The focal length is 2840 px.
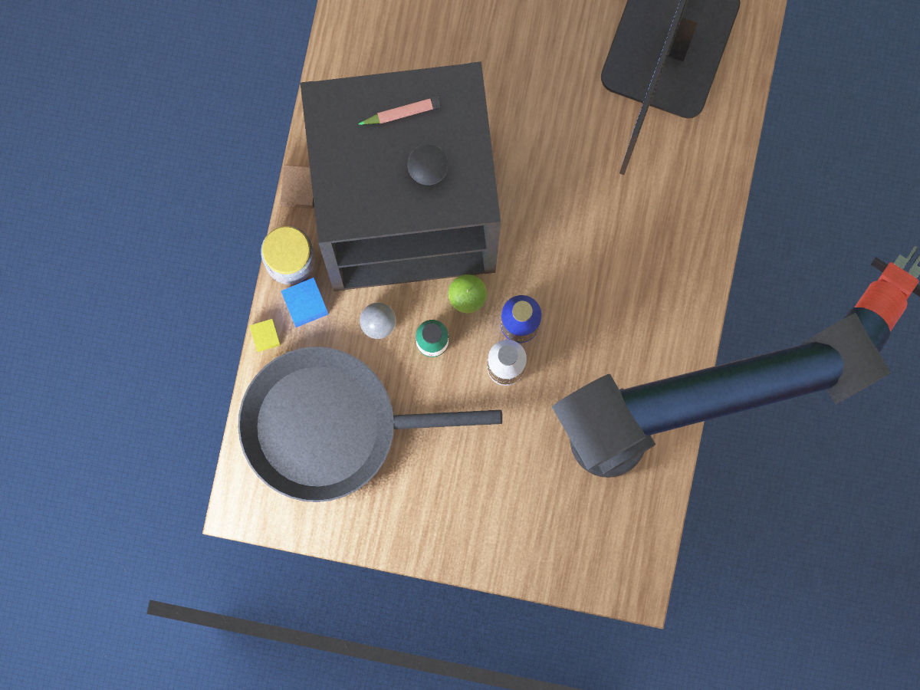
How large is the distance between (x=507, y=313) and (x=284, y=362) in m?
0.361

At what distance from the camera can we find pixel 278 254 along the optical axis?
14.186ft

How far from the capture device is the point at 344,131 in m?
3.943

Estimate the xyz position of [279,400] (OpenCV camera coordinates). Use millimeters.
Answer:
(-280, 86, 4405)

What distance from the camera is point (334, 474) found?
14.410 feet

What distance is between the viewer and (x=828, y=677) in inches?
200.35

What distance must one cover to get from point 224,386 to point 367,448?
80.6cm

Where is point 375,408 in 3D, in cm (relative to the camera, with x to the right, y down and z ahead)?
(-13.1, 9.8, 440.1)

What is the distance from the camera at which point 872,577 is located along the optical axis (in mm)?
5109

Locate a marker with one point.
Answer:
(404,111)

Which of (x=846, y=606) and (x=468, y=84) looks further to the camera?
(x=846, y=606)

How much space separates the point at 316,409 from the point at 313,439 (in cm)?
4.8

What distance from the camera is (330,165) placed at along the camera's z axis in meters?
3.937

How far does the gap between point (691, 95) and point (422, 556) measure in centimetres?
83.6

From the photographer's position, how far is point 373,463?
437.0cm

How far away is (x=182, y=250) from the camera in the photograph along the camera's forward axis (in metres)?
5.175

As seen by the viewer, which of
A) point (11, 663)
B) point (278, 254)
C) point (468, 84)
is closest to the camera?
point (468, 84)

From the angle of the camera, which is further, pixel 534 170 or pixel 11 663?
pixel 11 663

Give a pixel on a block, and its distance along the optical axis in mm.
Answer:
(304, 302), 4372 mm
